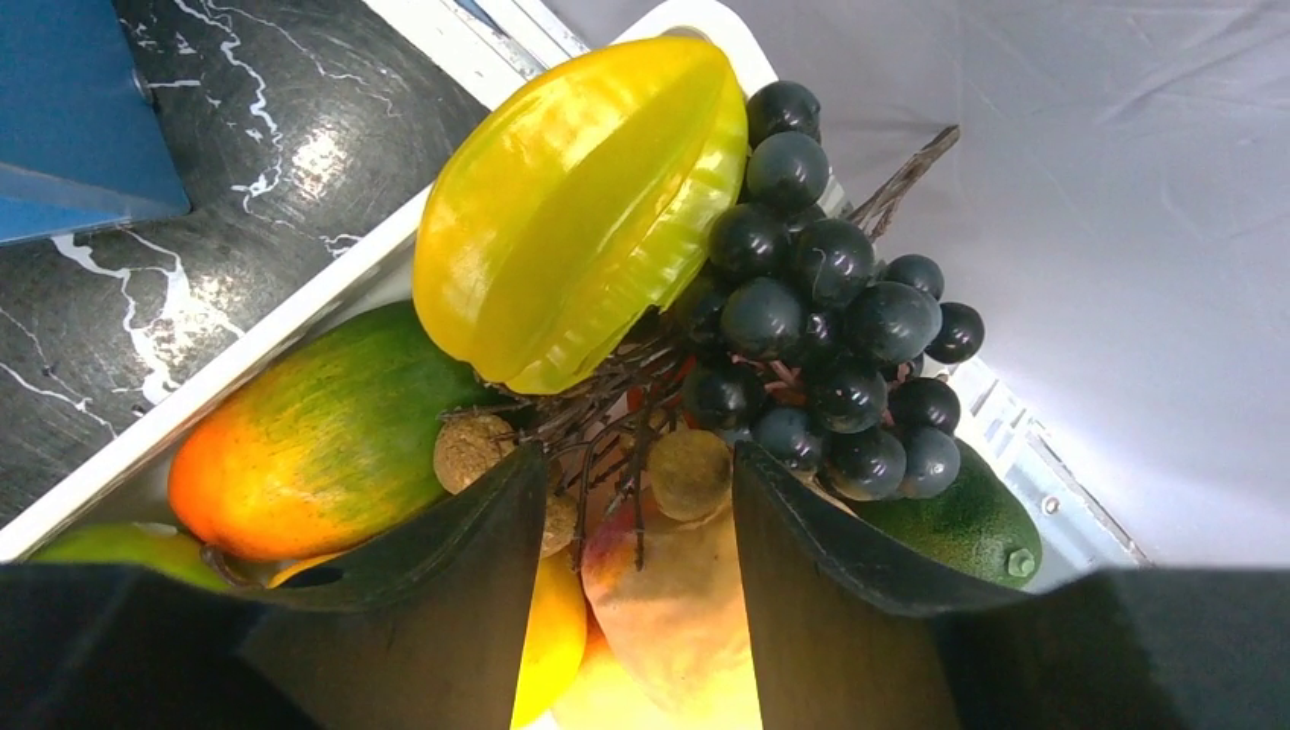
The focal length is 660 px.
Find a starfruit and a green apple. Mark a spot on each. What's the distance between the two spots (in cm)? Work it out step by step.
Starfruit: pixel (589, 183), depth ≈ 14.2 cm
Green apple: pixel (140, 543), depth ≈ 17.3 cm
Gap in the image plane ≈ 14.9 cm
Depth gap = 17.3 − 14.2 = 3.1 cm
Total distance = √(gap in the image plane² + depth gap²) = √(14.9² + 3.1²) = 15.2 cm
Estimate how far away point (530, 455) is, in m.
0.135
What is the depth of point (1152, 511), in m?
0.366
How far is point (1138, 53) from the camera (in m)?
0.133
